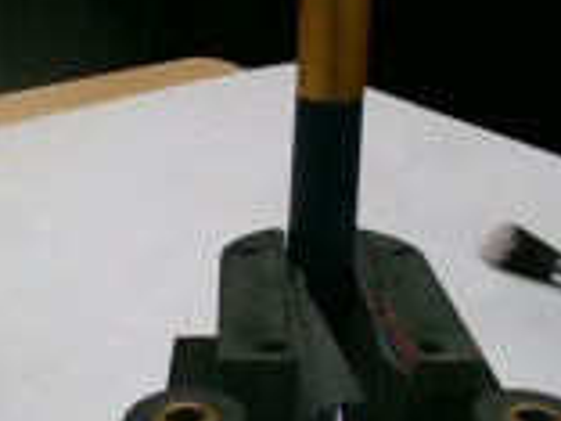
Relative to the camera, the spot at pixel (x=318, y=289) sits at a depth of 10.5 cm.
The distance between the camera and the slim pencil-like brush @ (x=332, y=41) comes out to 9.7 cm.
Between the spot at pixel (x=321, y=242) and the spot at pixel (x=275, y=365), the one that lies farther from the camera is the spot at pixel (x=321, y=242).
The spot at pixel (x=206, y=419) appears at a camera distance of 7.1 cm.
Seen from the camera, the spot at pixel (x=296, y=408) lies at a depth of 7.8 cm.
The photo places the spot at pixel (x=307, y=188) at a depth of 10.4 cm.
